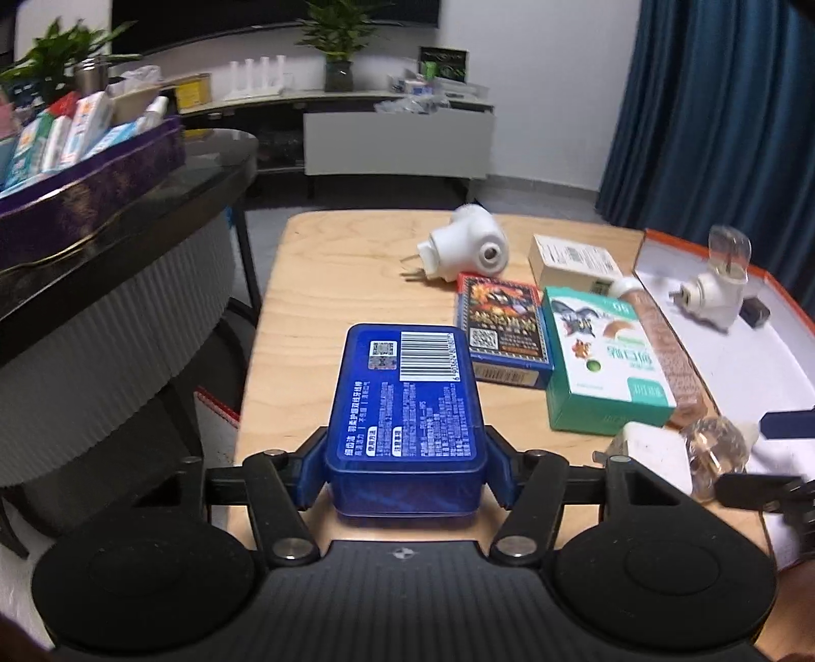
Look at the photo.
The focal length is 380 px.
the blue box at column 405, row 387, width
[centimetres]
5.4 cm
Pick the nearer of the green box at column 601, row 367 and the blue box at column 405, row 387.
The blue box
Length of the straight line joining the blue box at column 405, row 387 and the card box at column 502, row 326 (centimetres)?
10.8 cm
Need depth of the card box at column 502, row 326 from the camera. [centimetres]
22.9 cm
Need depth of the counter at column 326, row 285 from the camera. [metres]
0.295 m
